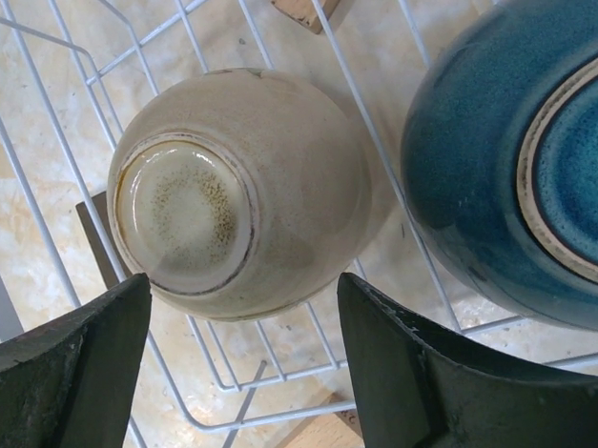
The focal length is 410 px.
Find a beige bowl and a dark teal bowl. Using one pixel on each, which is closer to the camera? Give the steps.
Beige bowl: at (238, 175), depth ~ 13.3 cm
Dark teal bowl: at (531, 152), depth ~ 10.1 cm
Depths: 10.1 < 13.3
Closer: dark teal bowl
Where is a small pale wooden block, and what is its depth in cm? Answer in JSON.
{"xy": [303, 13], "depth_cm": 19.2}
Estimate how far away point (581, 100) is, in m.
0.096
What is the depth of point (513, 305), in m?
0.131
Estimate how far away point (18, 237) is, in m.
0.309
